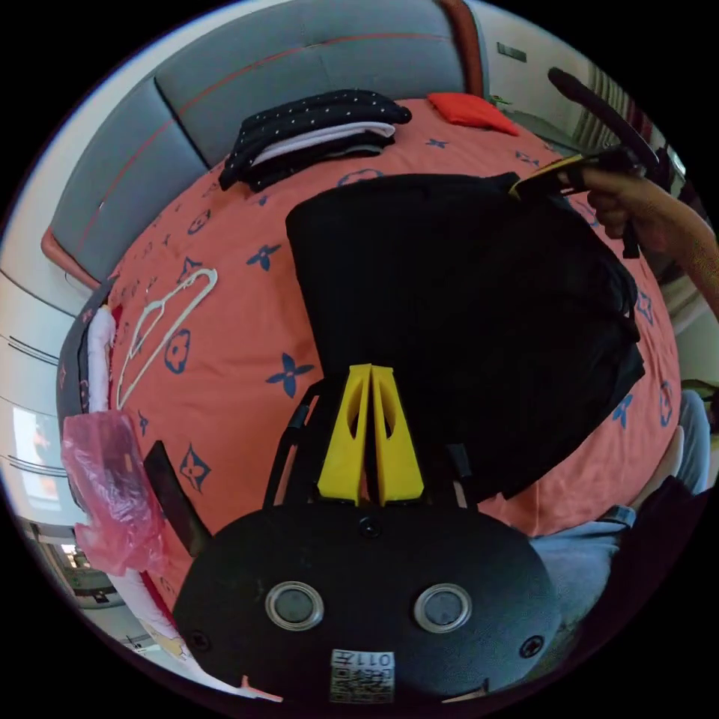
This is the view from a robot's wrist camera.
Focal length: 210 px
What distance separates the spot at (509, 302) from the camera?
14.3 centimetres
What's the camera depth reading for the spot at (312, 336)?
18.8 centimetres
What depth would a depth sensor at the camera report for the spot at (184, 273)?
25.8 centimetres
